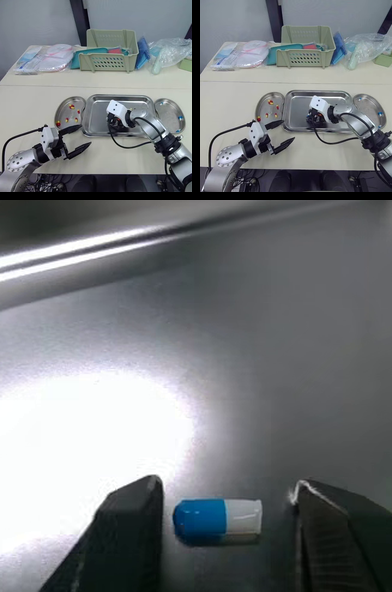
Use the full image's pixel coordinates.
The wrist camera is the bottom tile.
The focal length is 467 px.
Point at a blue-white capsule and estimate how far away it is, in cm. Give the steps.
Location: (219, 519)
Opposite edges: (174, 519), (260, 519)
Size in the image = 260 - 174 = 86 px
Real size ~ 1.9 cm
Depth = focal length * real size / size in the image = 467 * 1.9 / 86 = 10.3 cm
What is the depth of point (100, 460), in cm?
10.5
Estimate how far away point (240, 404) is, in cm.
11.2
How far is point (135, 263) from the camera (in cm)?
12.4
